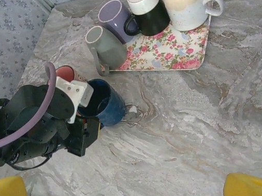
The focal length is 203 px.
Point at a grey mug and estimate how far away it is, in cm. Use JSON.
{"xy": [104, 43], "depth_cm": 48.9}
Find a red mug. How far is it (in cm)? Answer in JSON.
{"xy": [64, 73], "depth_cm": 49.1}
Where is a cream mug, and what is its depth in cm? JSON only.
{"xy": [187, 7], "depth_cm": 42.8}
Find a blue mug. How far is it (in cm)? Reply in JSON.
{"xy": [109, 105], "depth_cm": 41.9}
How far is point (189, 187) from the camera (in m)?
0.368
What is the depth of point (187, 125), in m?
0.411
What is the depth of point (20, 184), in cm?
9.1
